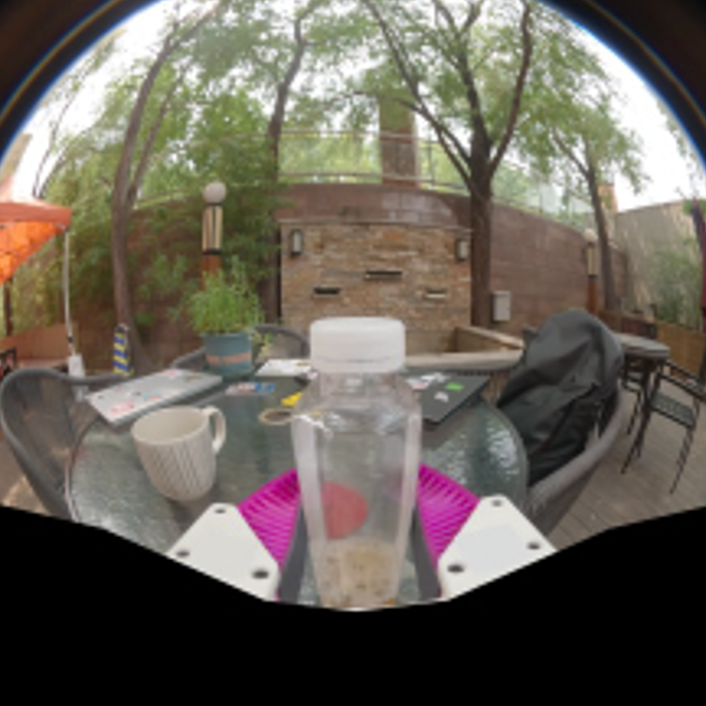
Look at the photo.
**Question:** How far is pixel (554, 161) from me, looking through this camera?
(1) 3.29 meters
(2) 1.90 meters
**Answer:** (1)

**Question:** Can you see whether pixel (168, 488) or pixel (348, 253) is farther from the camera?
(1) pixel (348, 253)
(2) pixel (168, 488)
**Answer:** (1)

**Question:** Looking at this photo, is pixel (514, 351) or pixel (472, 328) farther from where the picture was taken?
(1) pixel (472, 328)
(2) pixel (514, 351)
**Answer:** (1)

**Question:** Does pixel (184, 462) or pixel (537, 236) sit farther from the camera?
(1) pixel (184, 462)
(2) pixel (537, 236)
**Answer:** (2)

